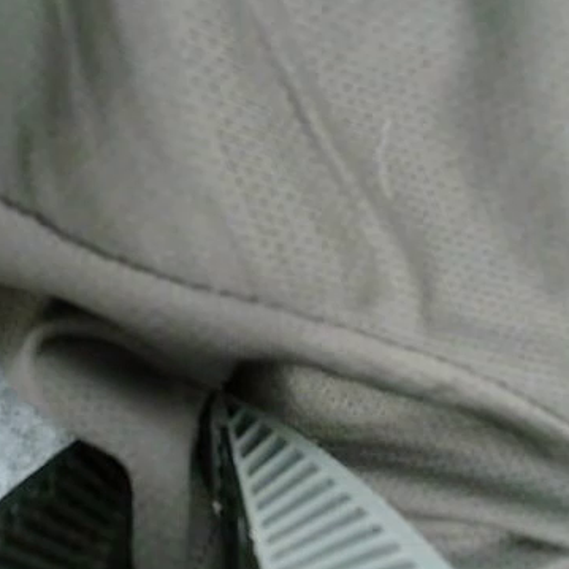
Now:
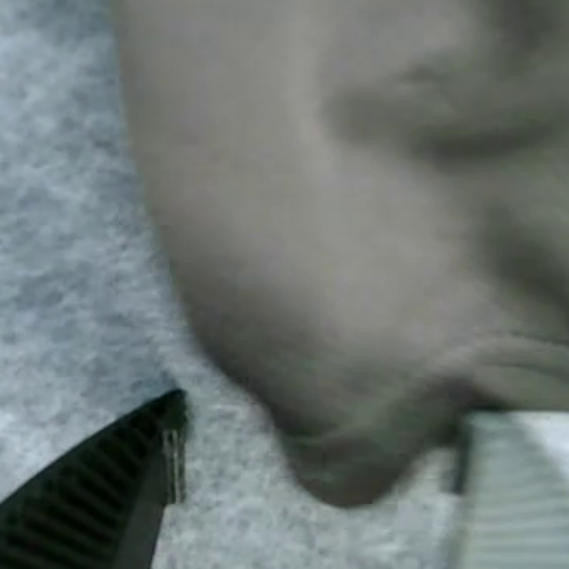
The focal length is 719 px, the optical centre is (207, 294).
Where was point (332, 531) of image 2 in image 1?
out of view
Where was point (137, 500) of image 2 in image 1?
on the gripper
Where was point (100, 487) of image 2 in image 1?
on the gripper
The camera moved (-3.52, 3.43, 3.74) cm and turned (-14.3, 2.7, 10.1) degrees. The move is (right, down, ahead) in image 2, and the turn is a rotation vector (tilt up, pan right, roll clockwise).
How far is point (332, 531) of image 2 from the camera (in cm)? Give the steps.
In image 1: out of view, so can't triangulate
Depth ~ 14.2 cm
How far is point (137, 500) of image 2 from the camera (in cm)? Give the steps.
In image 1: it moves with the camera, so can't triangulate
Depth ~ 10.4 cm
